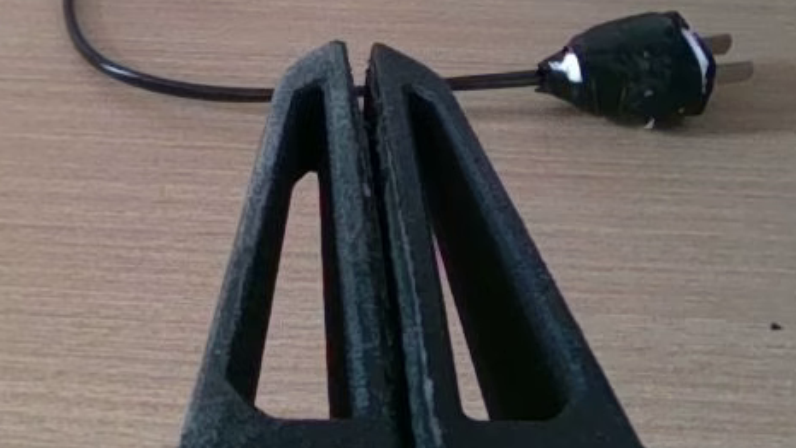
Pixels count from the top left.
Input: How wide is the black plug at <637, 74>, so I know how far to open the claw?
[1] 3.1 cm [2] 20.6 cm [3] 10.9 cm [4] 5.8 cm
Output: [1]
